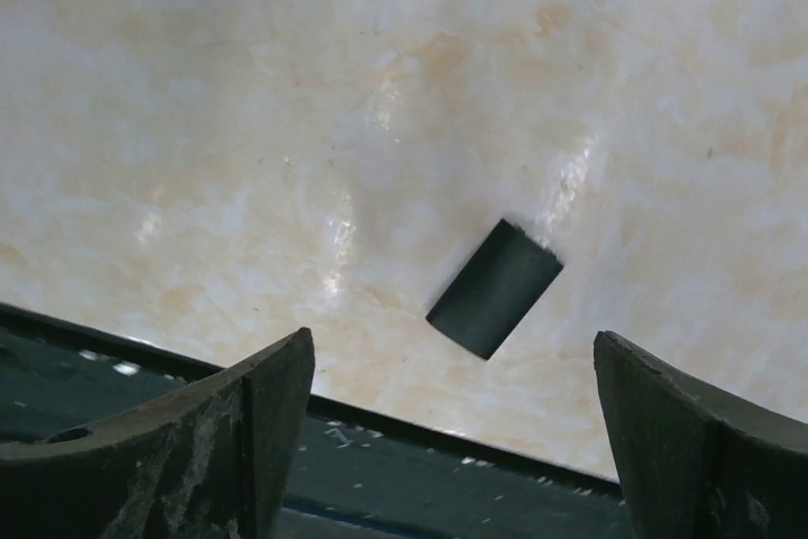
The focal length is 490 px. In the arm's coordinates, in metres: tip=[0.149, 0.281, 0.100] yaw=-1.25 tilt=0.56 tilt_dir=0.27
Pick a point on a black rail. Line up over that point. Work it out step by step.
Black rail: pixel (327, 472)
Going straight down, the gripper lands at: (450, 259)
Error right in the picture ≈ -0.069 m
Error up in the picture ≈ -0.123 m
Picture right, in the arm's axes = (cos(yaw), sin(yaw)) = (cos(-1.25), sin(-1.25)) = (0.315, -0.949)
Picture up, in the arm's axes = (-sin(yaw), cos(yaw)) = (0.949, 0.315)
Move = error right × picture right + error up × picture up = -0.069 × (0.315, -0.949) + (-0.123) × (0.949, 0.315) = (-0.138, 0.027) m
New position = tip + move = (0.149, 0.281) + (-0.138, 0.027) = (0.011, 0.308) m
Distance to move = √((-0.138)² + 0.027²) = 0.141 m
Lined up before the move (within 0.02 m)? 0.141 ≥ 0.02, so no
